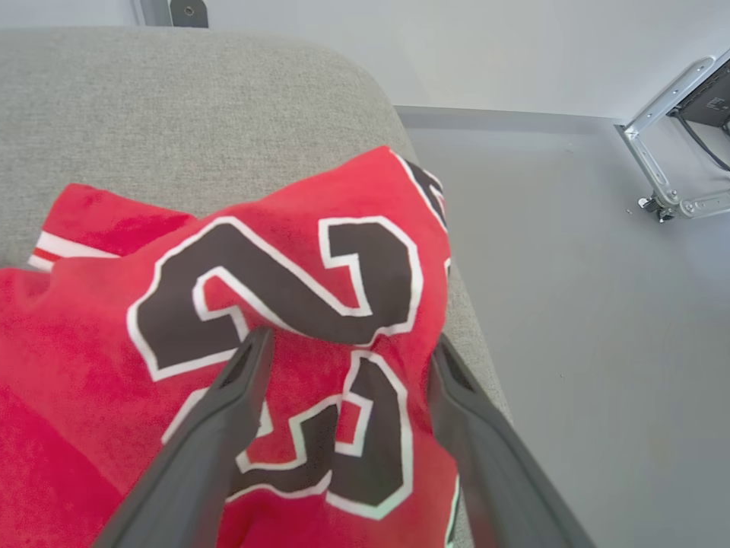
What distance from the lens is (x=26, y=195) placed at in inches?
6.93

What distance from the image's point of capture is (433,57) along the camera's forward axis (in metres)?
0.654

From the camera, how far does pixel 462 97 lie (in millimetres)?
752

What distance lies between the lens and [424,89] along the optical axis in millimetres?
713

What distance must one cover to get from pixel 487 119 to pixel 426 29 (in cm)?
23.4

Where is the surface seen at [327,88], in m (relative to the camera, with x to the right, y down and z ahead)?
(-0.031, -0.149, 0.299)

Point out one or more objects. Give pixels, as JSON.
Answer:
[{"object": "garment", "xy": [8, 365]}]

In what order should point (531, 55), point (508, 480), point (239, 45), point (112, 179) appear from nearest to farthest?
point (508, 480), point (112, 179), point (239, 45), point (531, 55)

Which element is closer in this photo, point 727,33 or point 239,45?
point 239,45

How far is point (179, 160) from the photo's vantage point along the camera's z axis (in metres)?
0.215

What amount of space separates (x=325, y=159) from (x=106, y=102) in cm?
14.2

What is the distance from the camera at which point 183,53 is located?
0.266 metres

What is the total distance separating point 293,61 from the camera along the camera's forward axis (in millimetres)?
304

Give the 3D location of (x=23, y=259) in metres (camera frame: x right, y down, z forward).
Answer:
(-0.159, -0.007, 0.161)

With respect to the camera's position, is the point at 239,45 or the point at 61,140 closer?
the point at 61,140

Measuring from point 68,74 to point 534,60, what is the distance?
74.6 cm

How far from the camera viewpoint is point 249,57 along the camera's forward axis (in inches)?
11.35

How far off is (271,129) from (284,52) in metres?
0.103
